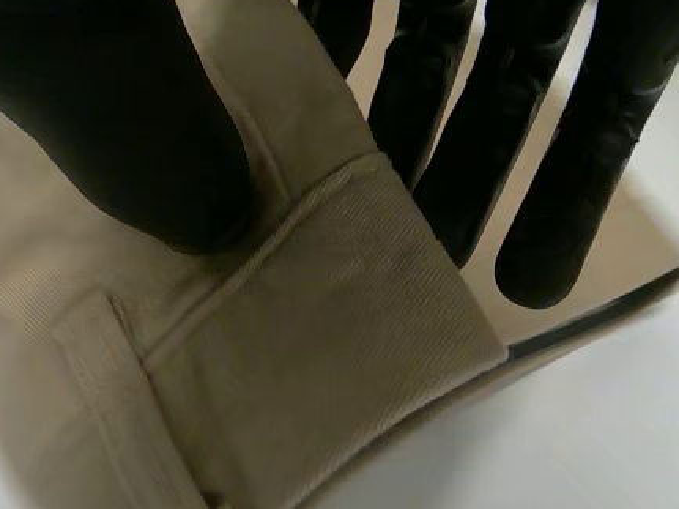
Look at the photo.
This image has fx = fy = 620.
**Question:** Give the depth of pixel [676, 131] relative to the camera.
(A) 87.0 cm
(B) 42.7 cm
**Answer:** (B)

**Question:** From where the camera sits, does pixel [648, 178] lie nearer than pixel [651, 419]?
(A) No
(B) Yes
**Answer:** (A)

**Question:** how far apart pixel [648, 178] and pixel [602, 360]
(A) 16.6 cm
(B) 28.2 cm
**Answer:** (A)

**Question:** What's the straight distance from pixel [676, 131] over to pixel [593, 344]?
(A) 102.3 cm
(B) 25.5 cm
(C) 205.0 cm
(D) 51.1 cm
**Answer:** (B)

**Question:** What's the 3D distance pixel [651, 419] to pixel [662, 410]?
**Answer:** 0.9 cm

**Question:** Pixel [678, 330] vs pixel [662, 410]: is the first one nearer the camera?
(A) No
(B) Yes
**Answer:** (A)

